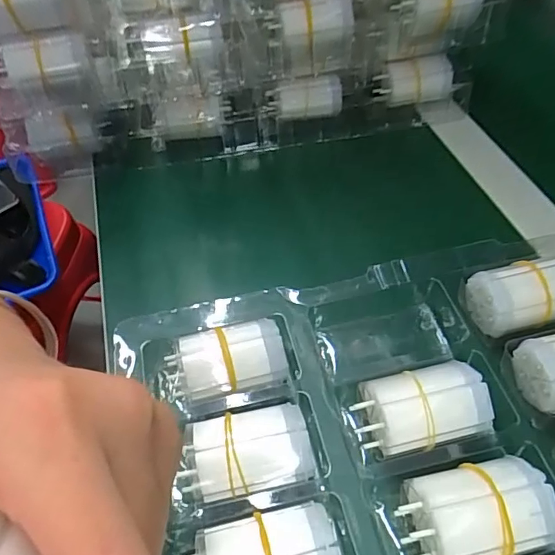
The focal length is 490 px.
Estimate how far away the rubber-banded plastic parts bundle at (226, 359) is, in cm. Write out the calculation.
Edges: (179, 370), (284, 349)
Actual span: about 5.9 cm
Span in the image = sqrt((284 - 179)^2 + (370 - 349)^2) = 107 px
Depth = focal length * actual span / span in the image = 490 * 5.9 / 107 = 27.0 cm
